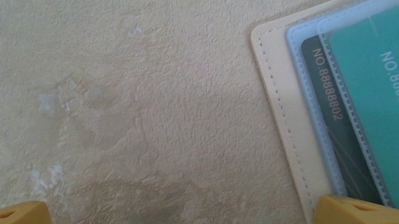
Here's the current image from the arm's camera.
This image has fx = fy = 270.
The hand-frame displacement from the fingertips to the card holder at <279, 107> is 37 mm to the right, 30 mm up and 20 mm forward.
